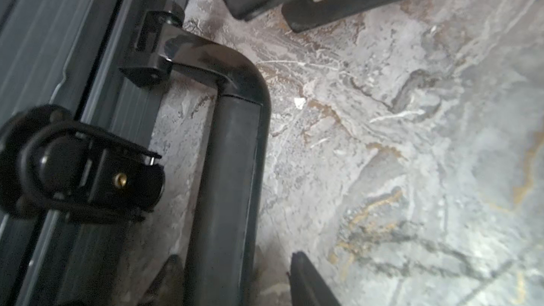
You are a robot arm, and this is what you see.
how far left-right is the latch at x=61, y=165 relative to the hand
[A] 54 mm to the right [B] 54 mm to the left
B
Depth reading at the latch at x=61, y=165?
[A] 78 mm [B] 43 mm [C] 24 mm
A
